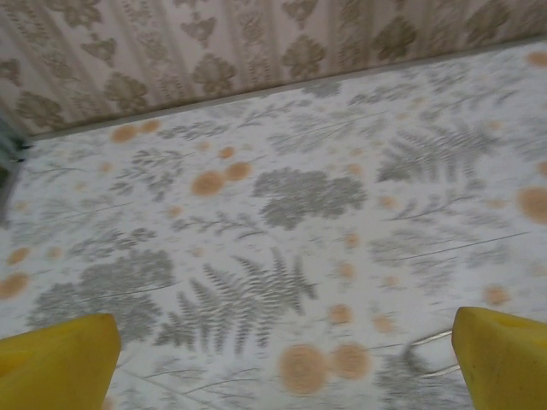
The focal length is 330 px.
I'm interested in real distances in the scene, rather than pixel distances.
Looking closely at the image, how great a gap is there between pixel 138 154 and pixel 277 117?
20.2 cm

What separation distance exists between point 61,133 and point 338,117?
44.9cm

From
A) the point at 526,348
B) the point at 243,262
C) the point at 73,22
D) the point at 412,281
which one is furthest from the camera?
the point at 73,22

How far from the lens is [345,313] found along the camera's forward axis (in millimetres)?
302

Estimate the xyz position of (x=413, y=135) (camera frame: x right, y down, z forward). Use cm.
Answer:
(17.2, -8.8, 41.7)

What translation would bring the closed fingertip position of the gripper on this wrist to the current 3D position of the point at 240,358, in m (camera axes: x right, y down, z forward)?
(-0.033, 0.100, 0.198)

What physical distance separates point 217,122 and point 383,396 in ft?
1.278

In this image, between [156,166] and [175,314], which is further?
[156,166]

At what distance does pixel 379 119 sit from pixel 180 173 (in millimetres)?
272

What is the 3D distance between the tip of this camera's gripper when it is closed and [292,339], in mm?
219

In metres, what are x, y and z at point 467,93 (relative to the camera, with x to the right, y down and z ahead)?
(0.261, -0.153, 0.449)

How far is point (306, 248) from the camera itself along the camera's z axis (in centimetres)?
34.6

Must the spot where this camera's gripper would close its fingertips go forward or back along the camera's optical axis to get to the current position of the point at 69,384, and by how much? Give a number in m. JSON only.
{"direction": "back", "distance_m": 0.019}

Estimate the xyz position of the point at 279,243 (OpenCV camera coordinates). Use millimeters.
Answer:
(4, 40, 353)

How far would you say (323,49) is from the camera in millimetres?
505

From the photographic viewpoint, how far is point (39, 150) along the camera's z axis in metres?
0.501

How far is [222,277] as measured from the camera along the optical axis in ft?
1.113

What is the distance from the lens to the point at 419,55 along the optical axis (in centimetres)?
53.1

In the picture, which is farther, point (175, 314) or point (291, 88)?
point (291, 88)

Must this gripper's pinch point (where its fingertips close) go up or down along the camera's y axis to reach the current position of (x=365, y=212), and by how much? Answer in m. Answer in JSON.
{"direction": "up", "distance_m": 0.027}

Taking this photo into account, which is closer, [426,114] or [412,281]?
[412,281]

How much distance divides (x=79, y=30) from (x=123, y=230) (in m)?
0.281

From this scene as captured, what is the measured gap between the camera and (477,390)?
83mm

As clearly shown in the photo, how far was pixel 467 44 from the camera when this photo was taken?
527mm

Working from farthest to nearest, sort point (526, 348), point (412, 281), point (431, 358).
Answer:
point (412, 281) > point (431, 358) > point (526, 348)

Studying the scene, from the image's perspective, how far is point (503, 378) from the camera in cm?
7.3

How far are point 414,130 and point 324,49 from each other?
0.636 ft
